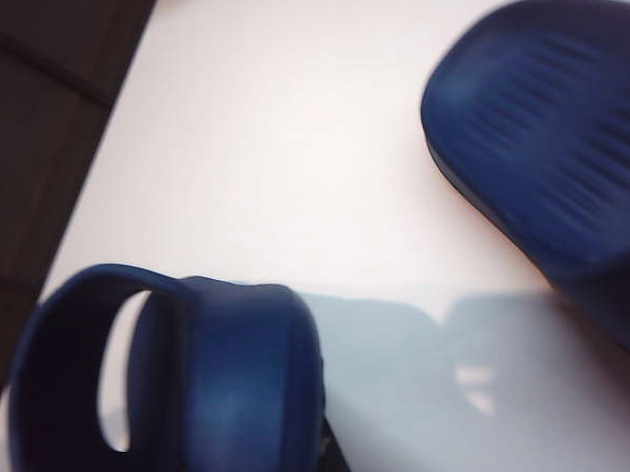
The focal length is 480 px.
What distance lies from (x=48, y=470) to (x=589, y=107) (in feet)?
0.77

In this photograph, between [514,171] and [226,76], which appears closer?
[514,171]

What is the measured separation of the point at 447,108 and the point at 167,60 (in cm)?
37.3

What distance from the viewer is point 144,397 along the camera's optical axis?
0.21m

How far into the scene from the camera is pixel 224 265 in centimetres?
31.1

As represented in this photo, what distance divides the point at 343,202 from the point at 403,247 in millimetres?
51

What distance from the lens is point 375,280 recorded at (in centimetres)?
23.1

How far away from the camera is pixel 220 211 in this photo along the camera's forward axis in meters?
0.34

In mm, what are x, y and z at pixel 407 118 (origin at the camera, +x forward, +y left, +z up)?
(257, -49, 63)

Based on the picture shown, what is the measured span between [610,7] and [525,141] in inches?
2.20

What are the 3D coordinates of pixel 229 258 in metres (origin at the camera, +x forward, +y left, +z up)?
(0.310, 0.055, -0.014)

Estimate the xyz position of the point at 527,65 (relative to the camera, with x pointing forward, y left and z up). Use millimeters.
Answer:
(192, -84, 68)

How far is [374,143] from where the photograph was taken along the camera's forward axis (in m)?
0.27

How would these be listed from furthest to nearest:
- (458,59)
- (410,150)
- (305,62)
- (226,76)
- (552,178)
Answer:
(226,76), (305,62), (410,150), (458,59), (552,178)

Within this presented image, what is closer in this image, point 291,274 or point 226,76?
point 291,274

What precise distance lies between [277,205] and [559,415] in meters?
0.19

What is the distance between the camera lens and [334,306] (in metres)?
0.24

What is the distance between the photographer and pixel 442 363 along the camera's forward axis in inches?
7.65

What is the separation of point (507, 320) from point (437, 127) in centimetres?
8.4

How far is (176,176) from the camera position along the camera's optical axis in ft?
1.29

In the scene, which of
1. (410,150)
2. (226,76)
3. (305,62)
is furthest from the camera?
(226,76)

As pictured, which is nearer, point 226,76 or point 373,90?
point 373,90

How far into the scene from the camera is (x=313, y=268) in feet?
0.85
